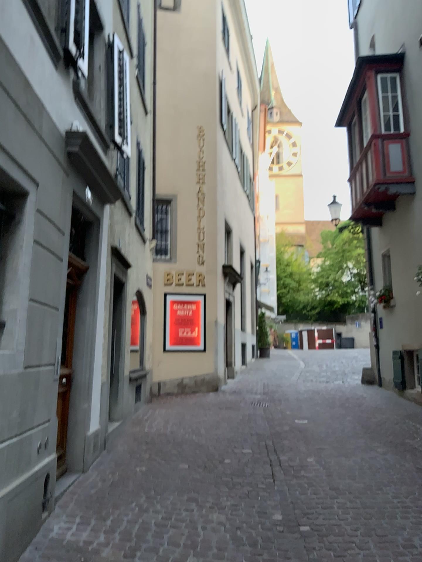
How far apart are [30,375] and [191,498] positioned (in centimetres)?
182

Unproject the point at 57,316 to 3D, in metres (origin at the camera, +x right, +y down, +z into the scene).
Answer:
(-1.21, 0.29, 3.71)

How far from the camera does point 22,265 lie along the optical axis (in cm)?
292

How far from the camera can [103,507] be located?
3729mm

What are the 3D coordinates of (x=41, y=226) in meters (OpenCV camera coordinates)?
(-1.18, -0.37, 3.27)

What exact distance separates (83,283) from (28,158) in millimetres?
1970

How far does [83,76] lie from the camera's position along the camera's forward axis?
13.6 ft

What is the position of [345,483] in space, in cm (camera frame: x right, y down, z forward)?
(126, 193, 448)

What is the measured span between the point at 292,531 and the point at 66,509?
68.1 inches

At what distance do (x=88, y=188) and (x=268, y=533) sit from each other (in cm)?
326

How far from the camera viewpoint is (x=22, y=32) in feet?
9.34

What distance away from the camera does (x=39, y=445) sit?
11.0ft

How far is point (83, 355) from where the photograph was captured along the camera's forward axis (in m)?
4.70

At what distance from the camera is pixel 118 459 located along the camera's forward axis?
486 centimetres

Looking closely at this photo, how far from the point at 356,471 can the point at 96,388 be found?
2774 mm

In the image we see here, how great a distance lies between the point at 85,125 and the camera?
14.1 feet

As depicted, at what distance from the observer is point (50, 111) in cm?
341
